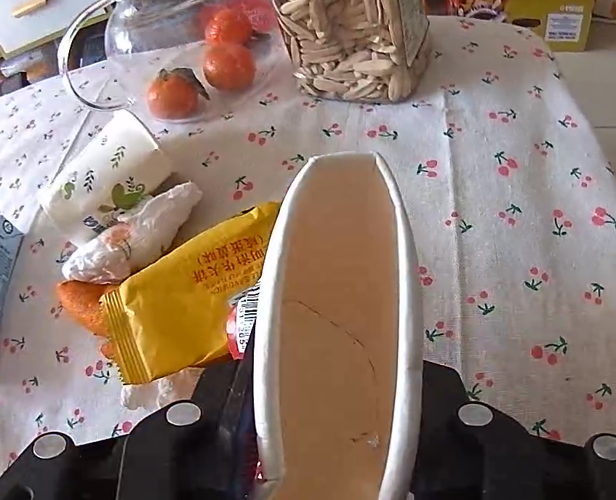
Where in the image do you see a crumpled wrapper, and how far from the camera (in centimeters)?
(137, 241), 23.8 centimeters

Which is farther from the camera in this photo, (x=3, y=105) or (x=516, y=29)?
(x=3, y=105)

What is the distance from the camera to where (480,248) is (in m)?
0.21

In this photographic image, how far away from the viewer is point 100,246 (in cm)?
23.4

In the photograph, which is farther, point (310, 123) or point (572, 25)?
point (572, 25)

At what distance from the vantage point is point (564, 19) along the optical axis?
643 millimetres

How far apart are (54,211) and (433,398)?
23.5 centimetres

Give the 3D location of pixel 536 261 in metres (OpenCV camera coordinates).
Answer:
(0.113, 0.007, 0.203)

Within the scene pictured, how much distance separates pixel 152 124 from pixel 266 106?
9.6 centimetres

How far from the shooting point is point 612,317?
180 mm

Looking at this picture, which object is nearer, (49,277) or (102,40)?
(49,277)

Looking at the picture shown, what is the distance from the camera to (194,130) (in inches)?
12.09

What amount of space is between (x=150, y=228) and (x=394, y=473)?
20.7cm

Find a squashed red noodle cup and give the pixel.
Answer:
(333,401)

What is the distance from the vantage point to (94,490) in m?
0.07

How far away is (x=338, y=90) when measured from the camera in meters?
0.28

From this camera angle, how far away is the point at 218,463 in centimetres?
7.3

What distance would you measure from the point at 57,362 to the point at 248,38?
252 millimetres

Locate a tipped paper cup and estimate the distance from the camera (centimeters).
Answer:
(108,183), 23.8 centimeters

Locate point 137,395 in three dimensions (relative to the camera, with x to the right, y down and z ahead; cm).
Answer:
(-7.4, 6.4, 17.8)
